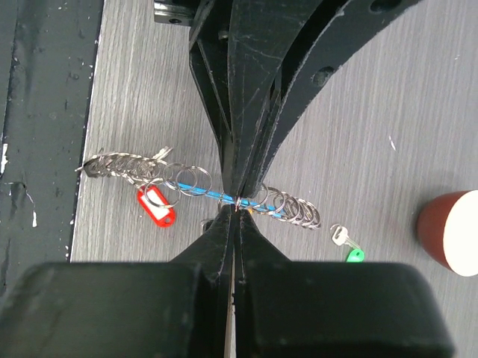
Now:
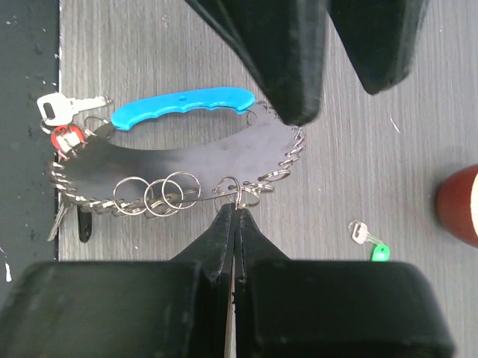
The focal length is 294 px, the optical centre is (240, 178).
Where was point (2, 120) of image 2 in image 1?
[45, 92]
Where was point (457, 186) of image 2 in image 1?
[439, 208]
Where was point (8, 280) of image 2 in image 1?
[34, 226]
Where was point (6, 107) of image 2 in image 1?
[49, 81]
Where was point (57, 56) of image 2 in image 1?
[96, 42]
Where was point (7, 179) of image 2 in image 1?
[43, 142]
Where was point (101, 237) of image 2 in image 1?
[112, 202]
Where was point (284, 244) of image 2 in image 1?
[269, 234]
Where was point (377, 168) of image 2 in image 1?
[367, 180]
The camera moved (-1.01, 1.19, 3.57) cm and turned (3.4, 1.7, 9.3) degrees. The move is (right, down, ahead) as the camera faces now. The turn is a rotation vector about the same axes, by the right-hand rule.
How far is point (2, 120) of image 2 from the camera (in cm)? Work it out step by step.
Same point in image 1: (45, 92)
Lens distortion: small
Without the rotation = (45, 92) rotated by (-3.4, -1.7, -9.3) degrees = (25, 142)
Parallax in x = 25 − 2 = 23 px
Pixels from centre = 25 − 240 = -215 px
Depth = (focal length × move right − pixels from centre × move ahead) / parallax = (294 × (-1.01) − (-215) × 3.57) / 23 = (-296.94 − (-767.55)) / 23 = 470.61 / 23 = 20.5 cm
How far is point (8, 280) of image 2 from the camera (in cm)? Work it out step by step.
Same point in image 1: (34, 226)
Lens distortion: small
Without the rotation = (34, 226) rotated by (-3.4, -1.7, -9.3) degrees = (30, 280)
Parallax in x = 30 − 8 = 22 px
Pixels from centre = 30 − 240 = -210 px
Depth = (focal length × move right − pixels from centre × move ahead) / parallax = (294 × (-1.01) − (-210) × 3.57) / 22 = (-296.94 − (-749.7)) / 22 = 452.76 / 22 = 20.6 cm
